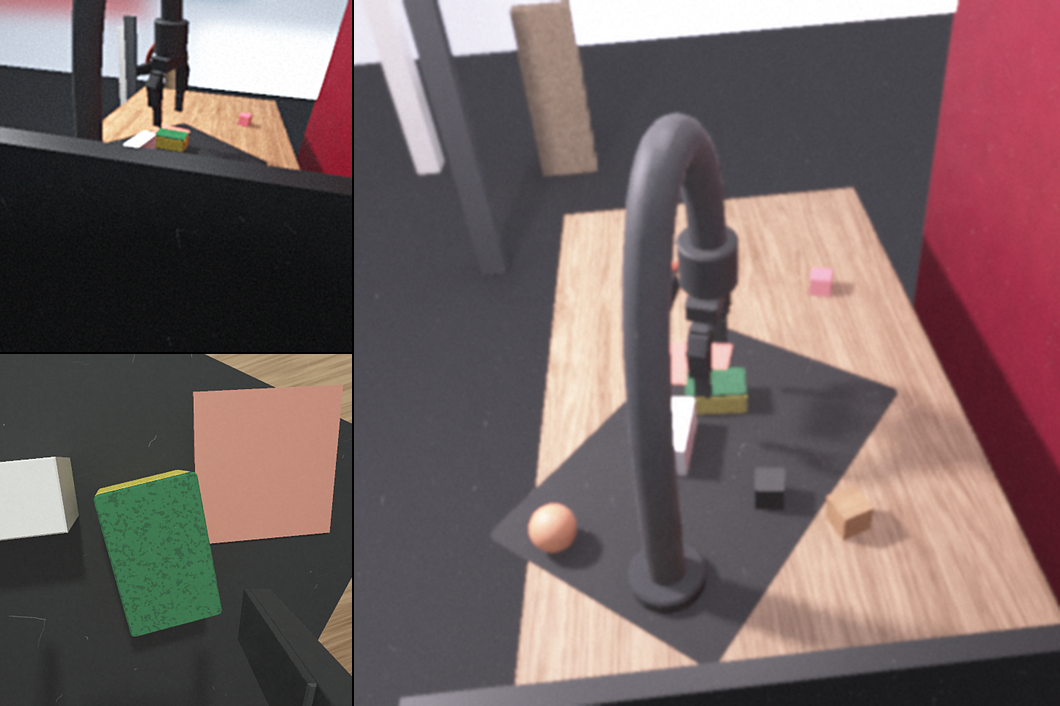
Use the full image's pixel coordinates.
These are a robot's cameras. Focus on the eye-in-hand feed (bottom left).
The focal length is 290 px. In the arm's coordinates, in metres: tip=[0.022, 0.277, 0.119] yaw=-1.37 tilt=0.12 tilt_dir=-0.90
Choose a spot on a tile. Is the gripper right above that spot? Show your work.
Tile: at (266, 460)
Going straight down, the gripper lands at: (116, 566)
Offset right in the image ≈ 0.099 m
Offset up in the image ≈ 0.057 m
Image right, in the arm's axes = (cos(yaw), sin(yaw)) = (cos(-1.37), sin(-1.37)) = (0.199, -0.980)
Image up, in the arm's axes = (-sin(yaw), cos(yaw)) = (0.980, 0.199)
Move = offset right × image right + offset up × image up = 0.099 × (0.199, -0.980) + 0.057 × (0.980, 0.199) = (0.076, -0.086) m
Target = tip + move = (0.022, 0.277) + (0.076, -0.086) = (0.098, 0.191) m
Length of the move = √(0.076² + (-0.086)²) = 0.115 m
Lined up (within 0.02 m)? 0.115 ≥ 0.02, so no
